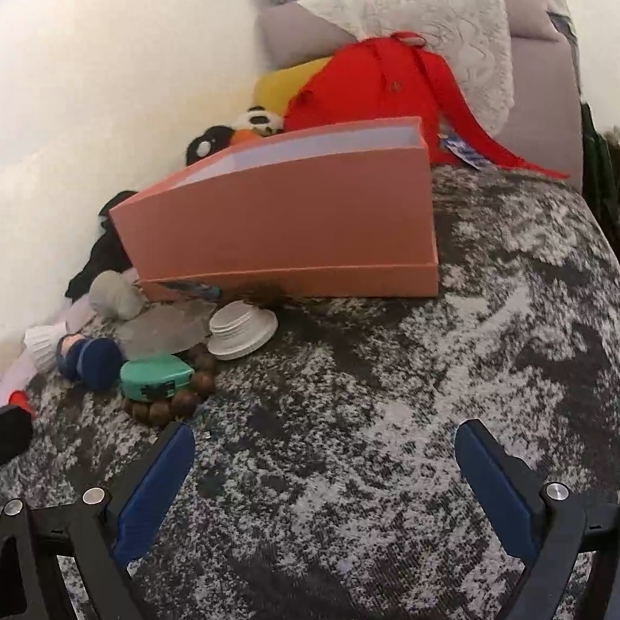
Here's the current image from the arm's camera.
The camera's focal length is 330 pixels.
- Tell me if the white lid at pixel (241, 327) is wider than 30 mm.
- Yes
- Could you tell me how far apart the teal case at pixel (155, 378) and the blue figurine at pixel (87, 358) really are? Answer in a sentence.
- Going straight from the teal case at pixel (155, 378) to the blue figurine at pixel (87, 358) covers 100 mm.
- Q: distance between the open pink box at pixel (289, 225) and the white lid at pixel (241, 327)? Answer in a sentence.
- The real-world distance between the open pink box at pixel (289, 225) and the white lid at pixel (241, 327) is approximately 93 mm.
